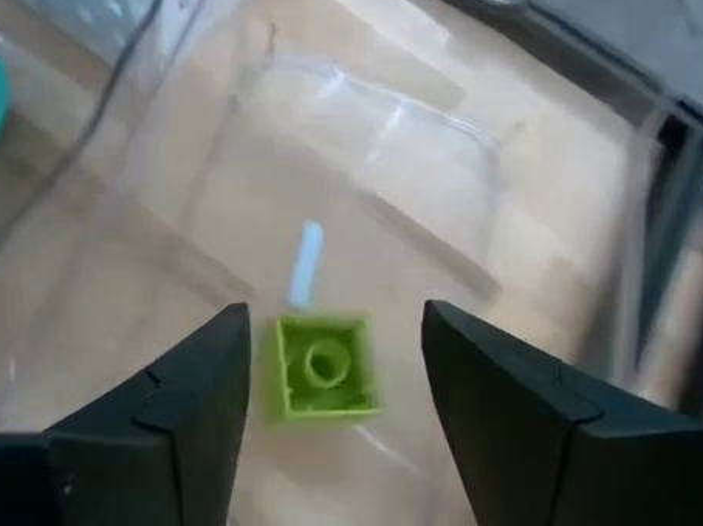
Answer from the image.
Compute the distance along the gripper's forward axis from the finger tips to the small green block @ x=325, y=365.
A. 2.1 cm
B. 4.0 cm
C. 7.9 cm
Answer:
C.
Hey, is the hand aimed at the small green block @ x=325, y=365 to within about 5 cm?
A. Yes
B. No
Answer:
B.
